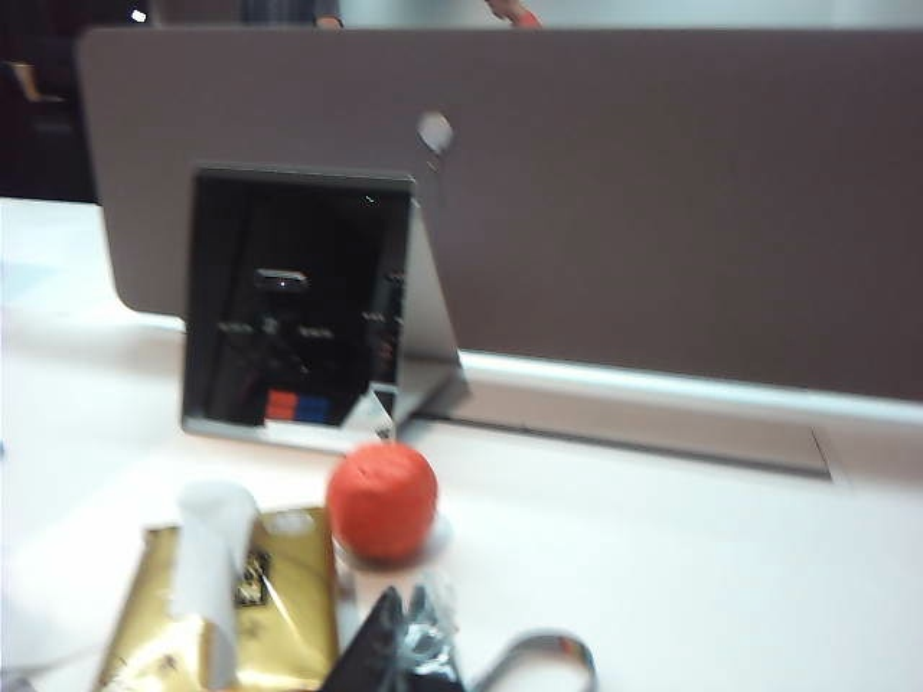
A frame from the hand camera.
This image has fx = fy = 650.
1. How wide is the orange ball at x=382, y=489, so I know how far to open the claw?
~6.6 cm
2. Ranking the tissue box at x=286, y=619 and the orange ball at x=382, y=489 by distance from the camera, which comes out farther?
the orange ball
